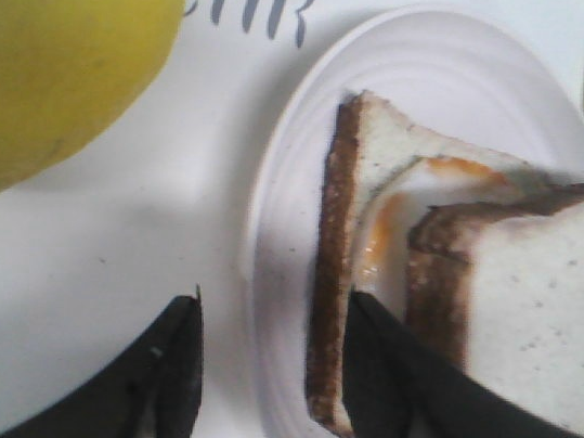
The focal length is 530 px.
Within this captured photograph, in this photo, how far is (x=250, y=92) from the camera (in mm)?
154

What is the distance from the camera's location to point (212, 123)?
0.481ft

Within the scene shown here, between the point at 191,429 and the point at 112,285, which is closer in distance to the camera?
the point at 191,429

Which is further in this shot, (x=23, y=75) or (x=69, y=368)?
(x=69, y=368)

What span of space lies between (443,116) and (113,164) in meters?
0.128

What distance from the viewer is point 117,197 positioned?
0.428ft

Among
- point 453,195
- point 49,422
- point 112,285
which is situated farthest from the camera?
point 453,195

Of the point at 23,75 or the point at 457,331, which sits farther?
the point at 457,331

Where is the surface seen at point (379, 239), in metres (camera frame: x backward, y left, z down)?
(-0.162, -0.027, 0.006)

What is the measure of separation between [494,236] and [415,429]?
91 millimetres

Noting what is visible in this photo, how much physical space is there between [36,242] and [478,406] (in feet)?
0.318

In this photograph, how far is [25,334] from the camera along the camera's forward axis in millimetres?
118

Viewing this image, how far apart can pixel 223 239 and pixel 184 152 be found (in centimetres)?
2.6

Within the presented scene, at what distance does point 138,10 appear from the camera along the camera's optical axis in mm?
92

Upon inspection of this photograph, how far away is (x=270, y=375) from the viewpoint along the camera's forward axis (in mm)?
154

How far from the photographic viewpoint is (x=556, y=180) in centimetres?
24.4

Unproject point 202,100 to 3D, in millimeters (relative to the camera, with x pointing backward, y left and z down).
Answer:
(-145, 25, -33)

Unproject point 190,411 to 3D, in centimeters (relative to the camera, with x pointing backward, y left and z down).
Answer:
(-10.7, 2.0, 3.8)

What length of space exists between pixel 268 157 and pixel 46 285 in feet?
0.221

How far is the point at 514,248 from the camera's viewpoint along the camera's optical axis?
16.1cm

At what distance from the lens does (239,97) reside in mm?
152

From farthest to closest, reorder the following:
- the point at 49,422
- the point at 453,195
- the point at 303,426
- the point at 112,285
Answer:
1. the point at 453,195
2. the point at 303,426
3. the point at 112,285
4. the point at 49,422

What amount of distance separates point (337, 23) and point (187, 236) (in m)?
0.088
